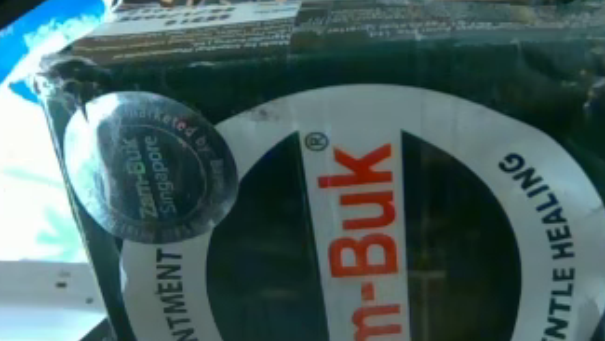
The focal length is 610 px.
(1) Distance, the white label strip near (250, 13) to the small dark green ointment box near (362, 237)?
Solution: 2.9 centimeters
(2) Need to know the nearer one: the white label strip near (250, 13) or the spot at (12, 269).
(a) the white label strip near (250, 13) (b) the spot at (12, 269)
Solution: a
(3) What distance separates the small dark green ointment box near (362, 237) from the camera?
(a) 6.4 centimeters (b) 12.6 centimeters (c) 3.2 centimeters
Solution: a
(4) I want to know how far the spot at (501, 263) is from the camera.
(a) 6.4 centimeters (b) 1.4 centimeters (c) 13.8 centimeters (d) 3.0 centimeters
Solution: a
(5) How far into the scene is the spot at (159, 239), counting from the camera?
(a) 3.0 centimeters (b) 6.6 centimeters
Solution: b
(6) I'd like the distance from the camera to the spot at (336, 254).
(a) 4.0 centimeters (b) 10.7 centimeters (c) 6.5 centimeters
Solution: c
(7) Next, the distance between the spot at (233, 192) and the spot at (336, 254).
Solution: 1.3 centimeters
